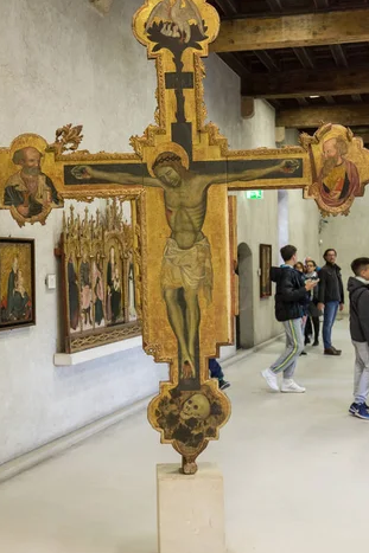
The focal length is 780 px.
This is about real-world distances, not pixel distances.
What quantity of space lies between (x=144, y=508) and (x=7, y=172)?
2.46m

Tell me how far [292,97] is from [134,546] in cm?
1271

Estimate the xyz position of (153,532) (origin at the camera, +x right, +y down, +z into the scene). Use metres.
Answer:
(-0.19, 1.54, 4.74)

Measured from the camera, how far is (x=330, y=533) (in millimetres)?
4658

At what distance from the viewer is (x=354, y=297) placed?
26.2ft

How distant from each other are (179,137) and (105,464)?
3.23 m

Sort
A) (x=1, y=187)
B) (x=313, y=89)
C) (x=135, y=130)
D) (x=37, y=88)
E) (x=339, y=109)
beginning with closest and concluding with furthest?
(x=1, y=187)
(x=37, y=88)
(x=135, y=130)
(x=313, y=89)
(x=339, y=109)

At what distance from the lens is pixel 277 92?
14315mm

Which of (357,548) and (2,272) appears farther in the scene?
(2,272)

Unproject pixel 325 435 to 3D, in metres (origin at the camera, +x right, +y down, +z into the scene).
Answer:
(1.31, 1.48, 7.31)

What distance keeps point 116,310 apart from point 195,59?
14.8 ft

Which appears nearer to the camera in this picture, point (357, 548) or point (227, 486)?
point (357, 548)

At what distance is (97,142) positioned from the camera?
8017 millimetres

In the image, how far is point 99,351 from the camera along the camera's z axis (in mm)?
7566

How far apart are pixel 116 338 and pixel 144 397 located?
138cm

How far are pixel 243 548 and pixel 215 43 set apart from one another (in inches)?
317

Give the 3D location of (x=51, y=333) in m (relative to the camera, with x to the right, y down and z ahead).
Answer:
(-1.19, 0.51, 7.01)

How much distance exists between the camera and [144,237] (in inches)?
160

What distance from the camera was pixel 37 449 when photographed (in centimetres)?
659

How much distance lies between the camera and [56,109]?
707 cm

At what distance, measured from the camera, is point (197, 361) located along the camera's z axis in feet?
13.4

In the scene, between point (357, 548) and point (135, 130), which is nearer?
point (357, 548)

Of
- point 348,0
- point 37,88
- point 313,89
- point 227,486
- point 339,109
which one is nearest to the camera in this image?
point 227,486
